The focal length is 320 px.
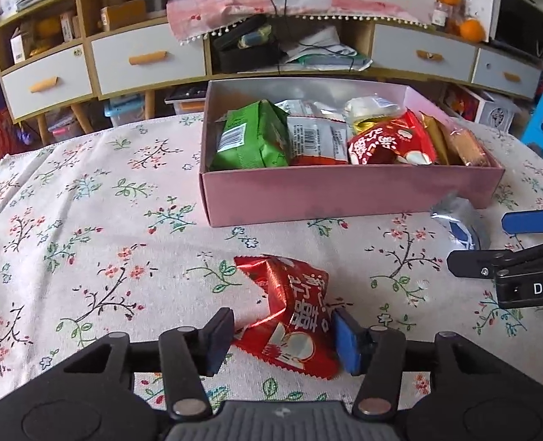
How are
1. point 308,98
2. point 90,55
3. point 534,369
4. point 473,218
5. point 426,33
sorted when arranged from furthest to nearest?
point 426,33
point 90,55
point 308,98
point 473,218
point 534,369

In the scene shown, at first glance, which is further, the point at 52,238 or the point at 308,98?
the point at 308,98

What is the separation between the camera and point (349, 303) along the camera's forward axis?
0.17 m

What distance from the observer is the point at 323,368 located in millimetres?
130

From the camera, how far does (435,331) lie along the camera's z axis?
6.15 inches

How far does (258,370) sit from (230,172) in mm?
114

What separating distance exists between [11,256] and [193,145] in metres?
0.21

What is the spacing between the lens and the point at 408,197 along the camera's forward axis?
0.22 m

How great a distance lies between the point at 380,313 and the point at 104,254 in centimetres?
18.6

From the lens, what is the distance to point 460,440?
0.04 metres

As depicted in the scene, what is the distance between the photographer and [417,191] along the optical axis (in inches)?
8.65

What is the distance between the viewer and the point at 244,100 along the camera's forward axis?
1.135ft

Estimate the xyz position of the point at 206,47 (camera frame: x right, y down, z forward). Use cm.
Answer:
(-20.3, -53.9, 85.6)

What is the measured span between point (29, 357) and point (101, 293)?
0.220ft

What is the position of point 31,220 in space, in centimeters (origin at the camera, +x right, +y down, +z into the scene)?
(-22.2, -0.4, 22.8)

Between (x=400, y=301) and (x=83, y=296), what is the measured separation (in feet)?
0.66

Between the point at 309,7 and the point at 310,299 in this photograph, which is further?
the point at 309,7

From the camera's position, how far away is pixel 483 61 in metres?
0.95

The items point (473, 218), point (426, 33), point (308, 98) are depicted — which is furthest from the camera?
point (426, 33)

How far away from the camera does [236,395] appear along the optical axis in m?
0.13

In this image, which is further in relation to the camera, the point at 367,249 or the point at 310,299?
the point at 367,249

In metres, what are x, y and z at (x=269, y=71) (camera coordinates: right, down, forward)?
(-0.009, -0.480, 0.936)

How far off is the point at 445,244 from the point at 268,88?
0.25 meters
